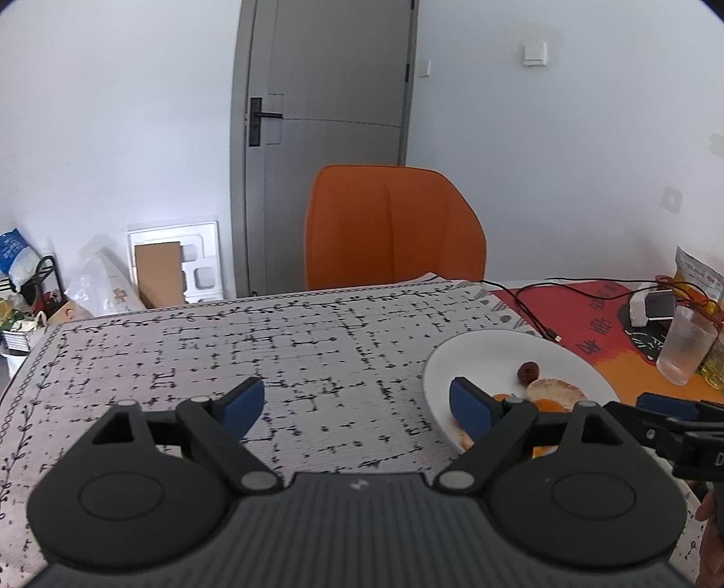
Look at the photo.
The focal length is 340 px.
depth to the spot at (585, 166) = 29 in.
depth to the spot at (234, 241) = 62 in.
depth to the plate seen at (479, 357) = 13 in.
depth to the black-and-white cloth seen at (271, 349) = 14 in.
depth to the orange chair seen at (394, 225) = 31 in.
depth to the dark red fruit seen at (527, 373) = 12 in.
